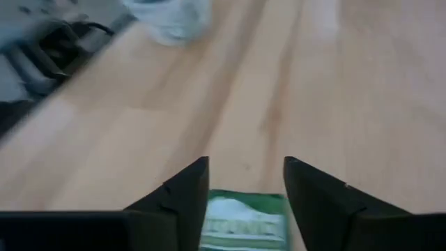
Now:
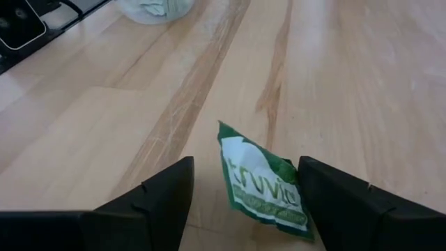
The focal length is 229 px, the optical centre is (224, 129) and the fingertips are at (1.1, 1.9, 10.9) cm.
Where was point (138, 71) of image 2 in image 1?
[163, 92]
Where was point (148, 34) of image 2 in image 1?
[169, 55]
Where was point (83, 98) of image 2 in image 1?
[122, 119]
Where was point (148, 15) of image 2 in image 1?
[169, 37]
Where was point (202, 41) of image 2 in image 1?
[216, 63]
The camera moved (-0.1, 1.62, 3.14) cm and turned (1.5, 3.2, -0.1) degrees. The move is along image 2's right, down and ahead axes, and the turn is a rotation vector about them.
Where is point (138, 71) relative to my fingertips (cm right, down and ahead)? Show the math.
Match in image 1: (163, 92)
Lens distortion: small
Without the rotation = (163, 92) rotated by (-1.5, -3.2, 0.1) degrees = (149, 97)
Shift in y = 97 − 71 = 26 px
Pixels from centre = 97 − 129 = -32 px
Depth = (focal length × move down − pixels from centre × move ahead) ÷ shift = (229 × 1.62 − (-32) × 3.14) ÷ 26 = (370.98 − (-100.48)) ÷ 26 = 471.46 ÷ 26 = 18.1 cm
Right of the camera = (x − centre x) × depth ÷ focal length = (138 − 224) × 18.1 ÷ 229 = -6.8 cm
Down from the camera = (y − centre y) × depth ÷ focal length = (71 − 129) × 18.1 ÷ 229 = -4.6 cm
From the fingertips = (right, down, depth) − fingertips = (-6.8, -4.6, 18.1) − (1.1, 1.9, 10.9) = (-7.9, -6.5, 7.2) cm
Between the fingers? no
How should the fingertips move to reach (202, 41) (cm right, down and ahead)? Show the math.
Match in image 1: (216, 63)
Lens distortion: small
Without the rotation = (216, 63) rotated by (-1.5, -3.2, 0.1) degrees = (203, 69)
Shift in y = 69 − 41 = 28 px
Pixels from centre = 69 − 129 = -60 px
Depth = (focal length × move down − pixels from centre × move ahead) ÷ shift = (229 × 1.62 − (-60) × 3.14) ÷ 28 = (370.98 − (-188.4)) ÷ 28 = 559.38 ÷ 28 = 20.0 cm
Right of the camera = (x − centre x) × depth ÷ focal length = (202 − 224) × 20.0 ÷ 229 = -1.9 cm
Down from the camera = (y − centre y) × depth ÷ focal length = (41 − 129) × 20.0 ÷ 229 = -7.7 cm
From the fingertips = (right, down, depth) − fingertips = (-1.9, -7.7, 20.0) − (1.1, 1.9, 10.9) = (-3.0, -9.6, 9.1) cm
Between the fingers? no
